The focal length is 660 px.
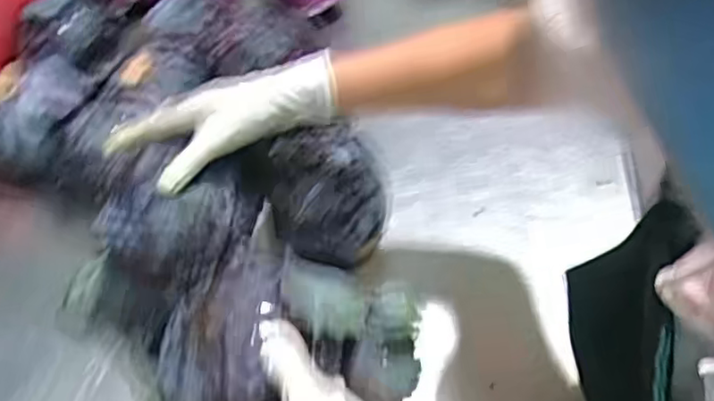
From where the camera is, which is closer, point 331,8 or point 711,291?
point 711,291

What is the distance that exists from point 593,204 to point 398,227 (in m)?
0.217

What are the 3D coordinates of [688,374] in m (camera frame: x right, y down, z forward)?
(0.152, 0.080, 0.304)

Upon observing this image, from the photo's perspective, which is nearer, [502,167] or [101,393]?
[101,393]

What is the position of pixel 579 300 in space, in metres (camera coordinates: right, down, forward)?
(0.146, 0.065, 0.432)

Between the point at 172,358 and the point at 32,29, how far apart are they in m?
0.481

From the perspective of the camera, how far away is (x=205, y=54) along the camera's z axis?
769 millimetres

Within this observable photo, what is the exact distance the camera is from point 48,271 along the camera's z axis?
70.1cm

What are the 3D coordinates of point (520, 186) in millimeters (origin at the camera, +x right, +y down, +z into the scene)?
(184, -16, 737)

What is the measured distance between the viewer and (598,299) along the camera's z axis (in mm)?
410

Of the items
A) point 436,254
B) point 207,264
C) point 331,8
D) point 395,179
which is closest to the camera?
point 207,264

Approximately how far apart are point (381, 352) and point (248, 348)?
12.6 cm

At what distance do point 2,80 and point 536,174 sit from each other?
581mm

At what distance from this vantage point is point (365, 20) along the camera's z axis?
105.7 centimetres

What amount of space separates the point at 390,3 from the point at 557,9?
680 millimetres

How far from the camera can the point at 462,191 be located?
73.7 cm

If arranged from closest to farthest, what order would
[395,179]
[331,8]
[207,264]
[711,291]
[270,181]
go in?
[711,291] < [207,264] < [270,181] < [395,179] < [331,8]

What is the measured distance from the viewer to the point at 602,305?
40.7cm

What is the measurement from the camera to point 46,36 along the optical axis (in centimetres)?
77.1

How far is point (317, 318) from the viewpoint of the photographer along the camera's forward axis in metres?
0.481

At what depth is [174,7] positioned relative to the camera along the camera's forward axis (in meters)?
0.760

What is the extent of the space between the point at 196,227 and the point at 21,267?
11.71 inches

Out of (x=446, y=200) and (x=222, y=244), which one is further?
(x=446, y=200)
